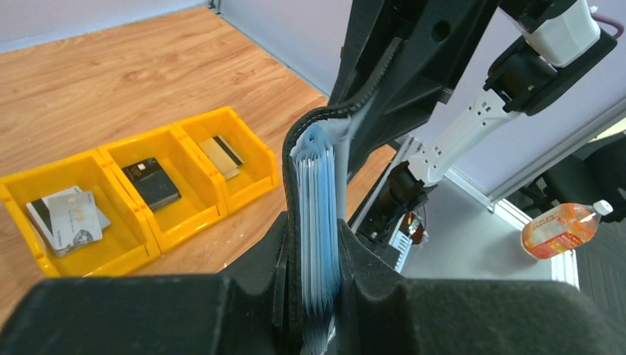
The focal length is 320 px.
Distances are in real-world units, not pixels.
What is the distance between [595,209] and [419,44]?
835mm

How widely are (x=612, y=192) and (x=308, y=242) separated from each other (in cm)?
262.3

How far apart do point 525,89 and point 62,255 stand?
27.12 inches

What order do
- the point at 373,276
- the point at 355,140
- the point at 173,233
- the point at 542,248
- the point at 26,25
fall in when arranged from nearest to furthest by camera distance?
1. the point at 373,276
2. the point at 355,140
3. the point at 173,233
4. the point at 26,25
5. the point at 542,248

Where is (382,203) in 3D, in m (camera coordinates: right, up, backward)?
(0.139, -0.050, -0.703)

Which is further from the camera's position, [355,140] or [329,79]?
[329,79]

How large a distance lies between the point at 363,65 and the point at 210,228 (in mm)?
460

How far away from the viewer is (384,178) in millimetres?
790

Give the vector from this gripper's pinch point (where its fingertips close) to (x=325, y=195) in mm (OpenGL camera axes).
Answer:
(3, 14, 42)

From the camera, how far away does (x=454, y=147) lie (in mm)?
548

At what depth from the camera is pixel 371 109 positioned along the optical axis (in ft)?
0.506

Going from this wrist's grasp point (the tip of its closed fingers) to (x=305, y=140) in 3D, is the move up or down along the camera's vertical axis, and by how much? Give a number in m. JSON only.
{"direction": "up", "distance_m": 0.033}

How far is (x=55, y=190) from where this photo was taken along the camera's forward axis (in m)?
0.462

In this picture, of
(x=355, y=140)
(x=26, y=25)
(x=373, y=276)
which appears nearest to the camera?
(x=373, y=276)

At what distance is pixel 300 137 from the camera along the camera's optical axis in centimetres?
11.4

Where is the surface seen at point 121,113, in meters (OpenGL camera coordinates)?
(-0.381, 0.130, -0.610)

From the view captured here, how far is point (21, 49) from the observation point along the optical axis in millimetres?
609

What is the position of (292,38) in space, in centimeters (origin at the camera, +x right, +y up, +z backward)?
(-7.7, 42.0, -93.6)

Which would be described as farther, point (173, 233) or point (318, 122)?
point (173, 233)

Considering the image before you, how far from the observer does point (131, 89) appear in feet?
2.138

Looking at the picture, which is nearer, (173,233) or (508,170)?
(173,233)

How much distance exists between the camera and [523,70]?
444mm

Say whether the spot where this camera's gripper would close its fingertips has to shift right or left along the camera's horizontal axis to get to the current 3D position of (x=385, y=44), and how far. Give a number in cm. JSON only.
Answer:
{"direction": "right", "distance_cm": 3.5}

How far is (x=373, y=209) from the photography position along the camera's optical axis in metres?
0.708

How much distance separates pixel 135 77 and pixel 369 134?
69.3cm

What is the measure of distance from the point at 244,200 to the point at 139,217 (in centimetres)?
17.6

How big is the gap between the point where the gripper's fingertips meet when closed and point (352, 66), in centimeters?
7.8
